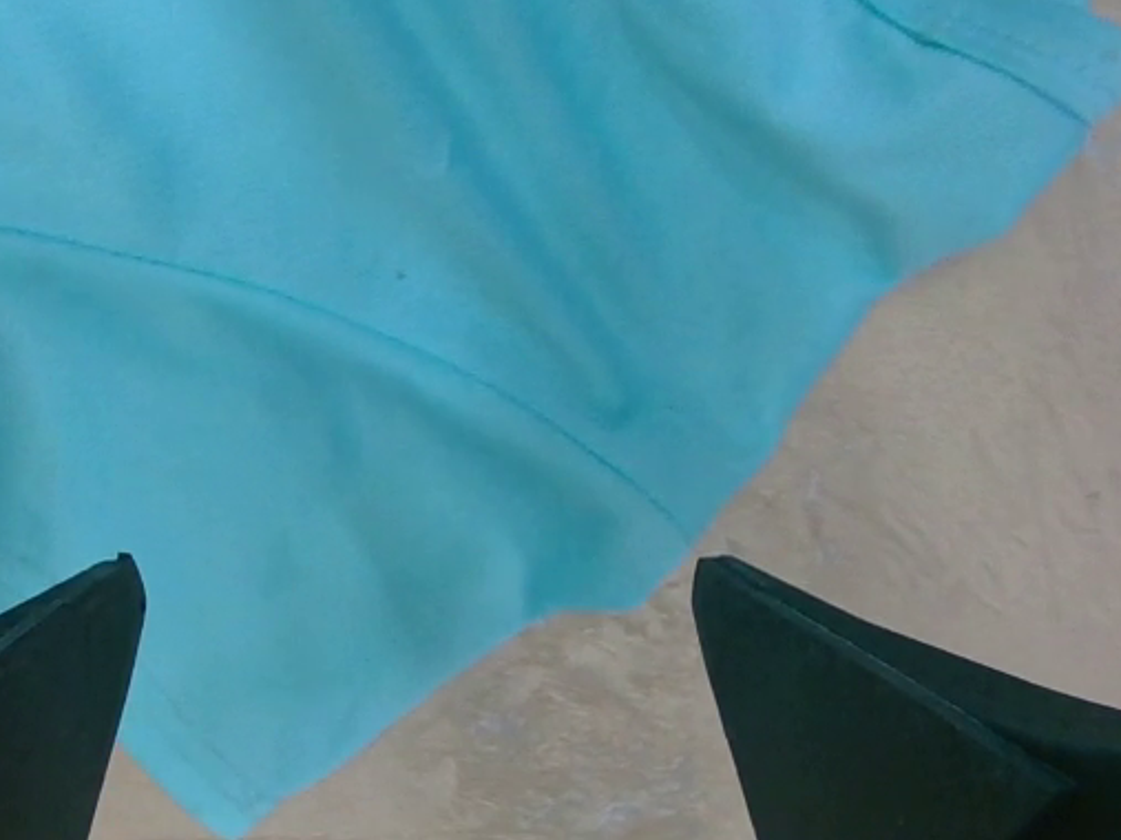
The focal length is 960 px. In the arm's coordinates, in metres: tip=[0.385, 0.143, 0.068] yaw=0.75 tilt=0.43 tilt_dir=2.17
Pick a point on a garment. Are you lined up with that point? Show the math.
Garment: pixel (372, 140)
Going straight down, the gripper lands at: (398, 423)
Gap right in the image ~ -0.005 m
Gap up in the image ~ 0.058 m
Image right, in the arm's axes = (cos(yaw), sin(yaw)) = (cos(0.75), sin(0.75)) = (0.732, 0.682)
Image up, in the arm's axes = (-sin(yaw), cos(yaw)) = (-0.682, 0.732)
Move = gap right * image right + gap up * image up = -0.005 * (0.732, 0.682) + 0.058 * (-0.682, 0.732) = (-0.043, 0.039) m
Goal = tip + move = (0.385, 0.143) + (-0.043, 0.039) = (0.342, 0.182) m
Length of the move = sqrt((-0.043)**2 + 0.039**2) = 0.058 m
Lined up (within 0.02 m)? 0.058 >= 0.02, so no
